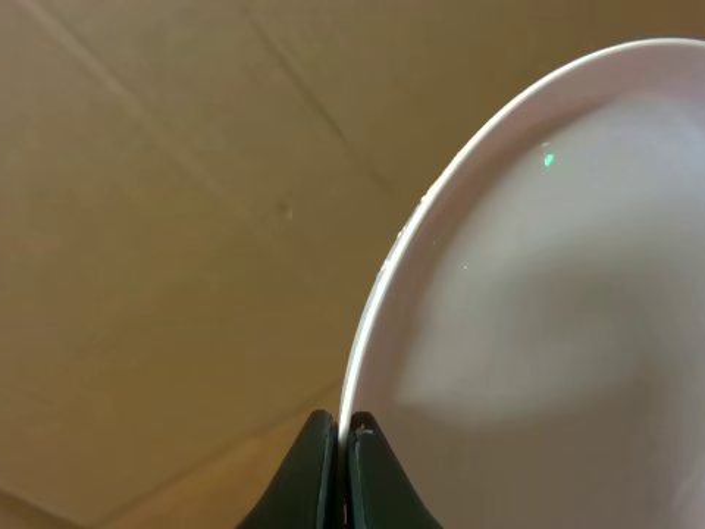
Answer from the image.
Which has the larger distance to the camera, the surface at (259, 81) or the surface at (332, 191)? The surface at (332, 191)
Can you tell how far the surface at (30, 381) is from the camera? 62.0 centimeters
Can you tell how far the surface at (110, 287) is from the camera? 54.3 centimeters
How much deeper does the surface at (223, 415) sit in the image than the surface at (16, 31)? 27.9 centimeters
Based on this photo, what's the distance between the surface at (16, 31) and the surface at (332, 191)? 30.6 centimeters
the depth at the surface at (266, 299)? 56.4 centimeters
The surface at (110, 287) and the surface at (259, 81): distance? 29.6 centimeters
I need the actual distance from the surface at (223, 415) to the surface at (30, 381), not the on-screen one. 25.9 centimeters
